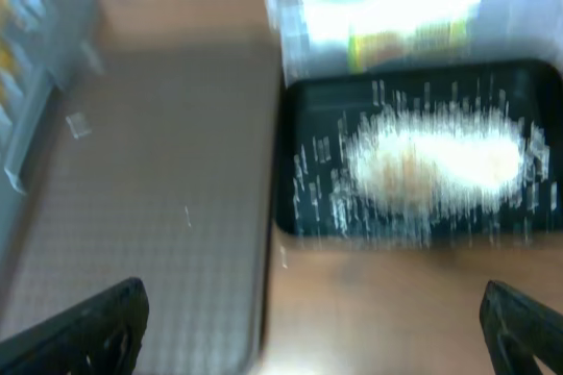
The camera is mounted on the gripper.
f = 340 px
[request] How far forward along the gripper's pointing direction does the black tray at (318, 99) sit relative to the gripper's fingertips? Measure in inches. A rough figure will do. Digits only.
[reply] 13
